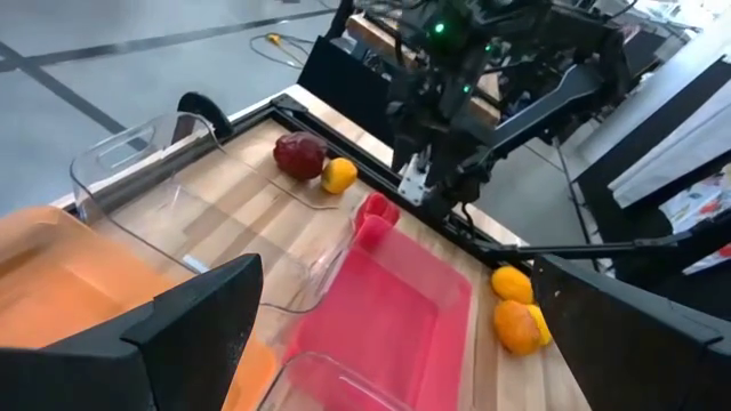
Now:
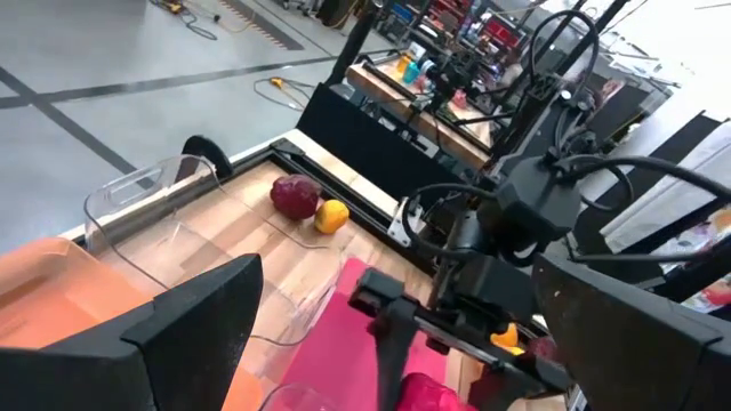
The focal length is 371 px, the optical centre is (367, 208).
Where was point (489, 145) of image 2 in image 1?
[498, 99]
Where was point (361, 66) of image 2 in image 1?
[362, 17]
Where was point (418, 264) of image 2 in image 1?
[430, 223]
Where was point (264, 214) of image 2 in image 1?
[268, 174]
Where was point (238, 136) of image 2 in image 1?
[237, 95]
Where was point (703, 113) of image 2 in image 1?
[723, 58]
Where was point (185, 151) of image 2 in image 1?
[180, 108]
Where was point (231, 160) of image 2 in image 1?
[230, 118]
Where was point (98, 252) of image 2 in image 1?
[92, 221]
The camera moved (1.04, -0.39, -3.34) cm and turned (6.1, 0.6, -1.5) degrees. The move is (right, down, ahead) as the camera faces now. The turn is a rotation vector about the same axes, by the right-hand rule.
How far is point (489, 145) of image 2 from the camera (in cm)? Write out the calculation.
Match in image 1: (498, 99)
Lens distortion: small
Without the rotation = (498, 99) rotated by (-6.1, -0.6, 1.5) degrees = (493, 144)
Disparity in x = 493 - 489 = 4 px, too small to triangulate
Estimated depth ≈ 182.4 cm
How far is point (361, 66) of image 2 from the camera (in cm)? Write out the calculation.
Match in image 1: (362, 17)
Lens distortion: small
Without the rotation = (362, 17) rotated by (-6.1, -0.6, 1.5) degrees = (363, 64)
Disparity in x = 363 - 361 = 2 px, too small to triangulate
Estimated depth ≈ 176.2 cm
